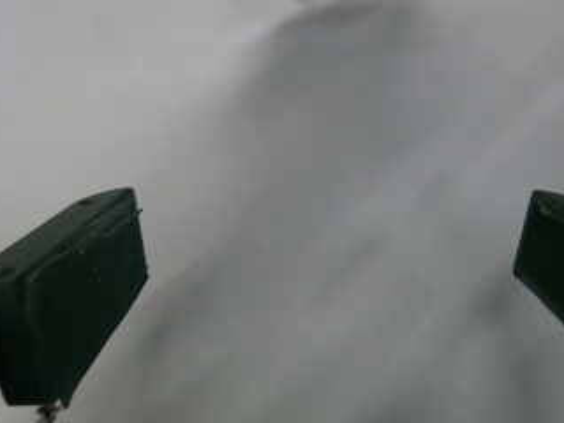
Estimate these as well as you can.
**Question:** Tell me the distance between the spot at pixel (x=201, y=344) and the spot at pixel (x=251, y=104). [cm]
**Answer:** about 8.6 cm

**Question:** Depth difference? the spot at pixel (x=485, y=214) vs. the spot at pixel (x=99, y=231). [cm]
**Answer:** about 5.3 cm

**Question:** what's the real distance the spot at pixel (x=550, y=177) to the spot at pixel (x=99, y=231)
[cm]
**Answer:** about 14.2 cm

**Question:** Let me check the distance from the spot at pixel (x=485, y=214) to the spot at pixel (x=103, y=184). [cm]
**Answer:** about 13.1 cm

**Question:** More than 5.5 cm between the camera and the spot at pixel (x=201, y=344)?
**Answer:** yep

